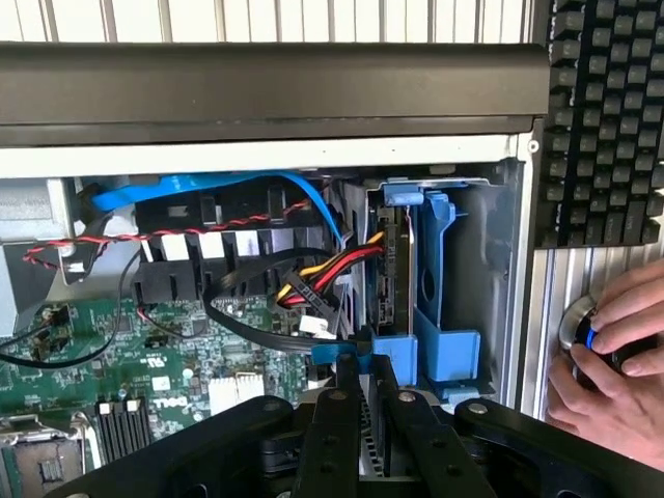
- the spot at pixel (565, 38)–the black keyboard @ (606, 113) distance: 66mm
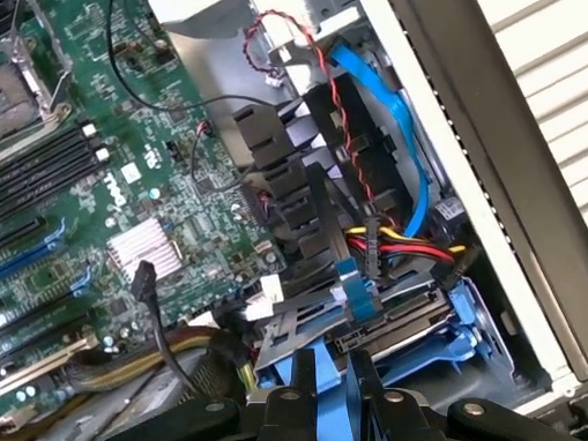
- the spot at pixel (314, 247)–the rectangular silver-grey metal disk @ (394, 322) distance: 76mm
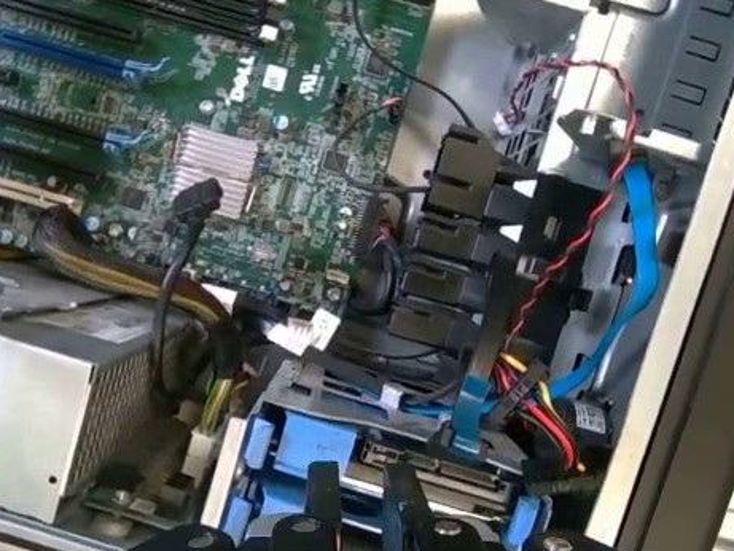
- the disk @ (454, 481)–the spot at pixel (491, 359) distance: 65mm
